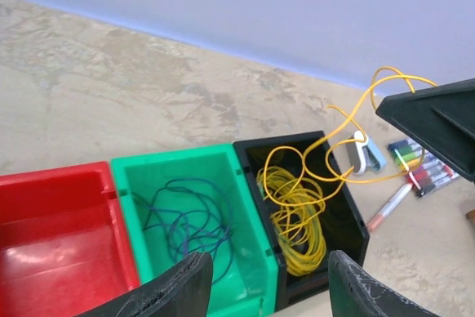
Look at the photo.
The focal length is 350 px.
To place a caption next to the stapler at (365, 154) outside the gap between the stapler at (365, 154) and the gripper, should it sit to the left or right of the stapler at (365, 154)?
right
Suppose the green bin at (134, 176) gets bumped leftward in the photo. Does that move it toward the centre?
no
